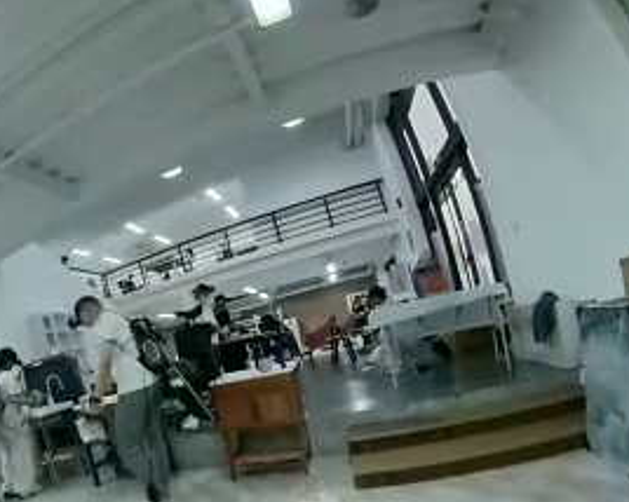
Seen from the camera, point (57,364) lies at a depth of 2.90 m.
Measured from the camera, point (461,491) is 1.58 m away.
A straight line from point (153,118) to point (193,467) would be 2.83 m long.
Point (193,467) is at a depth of 2.38 m.
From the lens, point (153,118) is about 2.59 m away.
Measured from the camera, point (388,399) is 2.66 m away.
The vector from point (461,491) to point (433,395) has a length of 0.97 m.
